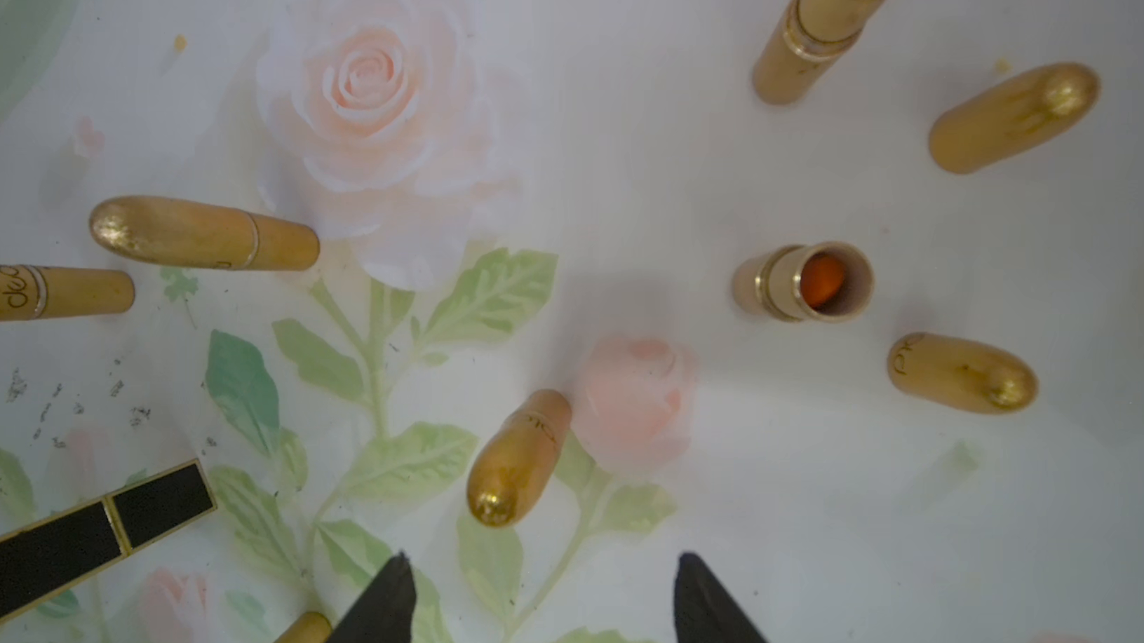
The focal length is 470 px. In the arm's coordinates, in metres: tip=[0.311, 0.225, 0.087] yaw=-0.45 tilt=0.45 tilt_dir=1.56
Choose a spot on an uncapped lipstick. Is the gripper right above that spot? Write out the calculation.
Uncapped lipstick: at (805, 284)
Spot straight below the gripper: (588, 439)
Gap right in the picture ≈ 0.055 m
Gap up in the picture ≈ 0.054 m
Picture right, in the arm's axes = (cos(yaw), sin(yaw)) = (cos(-0.45), sin(-0.45)) = (0.900, -0.435)
Picture up, in the arm's axes = (-sin(yaw), cos(yaw)) = (0.435, 0.900)
Move = gap right × picture right + gap up × picture up = 0.055 × (0.900, -0.435) + 0.054 × (0.435, 0.900) = (0.073, 0.025) m
Target = tip + move = (0.311, 0.225) + (0.073, 0.025) = (0.384, 0.250) m
Distance to move = √(0.073² + 0.025²) = 0.077 m
Lined up (within 0.02 m)? 0.077 ≥ 0.02, so no
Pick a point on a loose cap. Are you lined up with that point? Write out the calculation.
Loose cap: at (963, 373)
Spot straight below the gripper: (588, 439)
Gap right in the picture ≈ 0.102 m
Gap up in the picture ≈ 0.033 m
Picture right, in the arm's axes = (cos(yaw), sin(yaw)) = (cos(-0.45), sin(-0.45)) = (0.900, -0.435)
Picture up, in the arm's axes = (-sin(yaw), cos(yaw)) = (0.435, 0.900)
Move = gap right × picture right + gap up × picture up = 0.102 × (0.900, -0.435) + 0.033 × (0.435, 0.900) = (0.106, -0.015) m
Target = tip + move = (0.311, 0.225) + (0.106, -0.015) = (0.417, 0.210) m
Distance to move = √(0.106² + (-0.015)²) = 0.107 m
Lined up (within 0.02 m)? 0.107 ≥ 0.02, so no
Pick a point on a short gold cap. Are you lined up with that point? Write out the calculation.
Short gold cap: at (517, 455)
Spot straight below the gripper: (588, 439)
Gap right in the picture ≈ -0.011 m
Gap up in the picture ≈ 0.015 m, after correcting for the viewing angle (in raw pixels, the point is below the landing spot)
Picture right, in the arm's axes = (cos(yaw), sin(yaw)) = (cos(-0.45), sin(-0.45)) = (0.900, -0.435)
Picture up, in the arm's axes = (-sin(yaw), cos(yaw)) = (0.435, 0.900)
Move = gap right × picture right + gap up × picture up = -0.011 × (0.900, -0.435) + 0.015 × (0.435, 0.900) = (-0.003, 0.018) m
Target = tip + move = (0.311, 0.225) + (-0.003, 0.018) = (0.308, 0.243) m
Distance to move = √((-0.003)² + 0.018²) = 0.018 m
Lined up (within 0.02 m)? 0.018 < 0.02, so yes
